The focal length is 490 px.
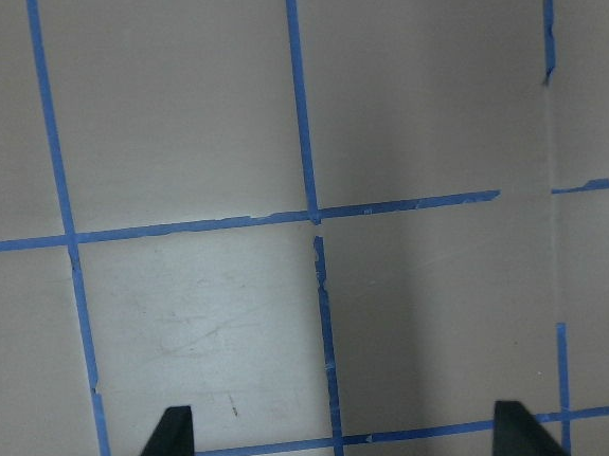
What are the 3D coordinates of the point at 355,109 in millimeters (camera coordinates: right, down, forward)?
(49, -115, 480)

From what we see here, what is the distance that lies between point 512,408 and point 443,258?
1.213ft

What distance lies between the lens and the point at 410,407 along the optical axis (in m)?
0.51

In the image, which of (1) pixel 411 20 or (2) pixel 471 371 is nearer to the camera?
(1) pixel 411 20

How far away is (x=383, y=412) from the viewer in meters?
0.51

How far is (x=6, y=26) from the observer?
46.2cm

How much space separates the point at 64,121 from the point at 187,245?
167 mm

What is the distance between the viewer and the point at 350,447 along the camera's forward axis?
51.1 cm

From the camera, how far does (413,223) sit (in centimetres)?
49.2

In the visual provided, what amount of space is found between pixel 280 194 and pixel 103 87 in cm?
19.7

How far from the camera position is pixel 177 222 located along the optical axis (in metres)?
0.48

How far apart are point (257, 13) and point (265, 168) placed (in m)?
0.15

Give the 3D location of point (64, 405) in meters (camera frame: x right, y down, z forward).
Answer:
(-0.246, 0.182, 0.497)

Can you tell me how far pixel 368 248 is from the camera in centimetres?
49.2

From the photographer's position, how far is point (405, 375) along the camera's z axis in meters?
0.51

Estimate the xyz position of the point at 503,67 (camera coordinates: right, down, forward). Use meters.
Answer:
(0.193, -0.156, 0.481)

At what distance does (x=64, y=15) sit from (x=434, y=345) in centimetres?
48.4

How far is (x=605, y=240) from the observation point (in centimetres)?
50.0

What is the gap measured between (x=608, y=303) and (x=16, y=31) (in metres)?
0.64

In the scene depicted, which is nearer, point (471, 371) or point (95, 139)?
point (95, 139)
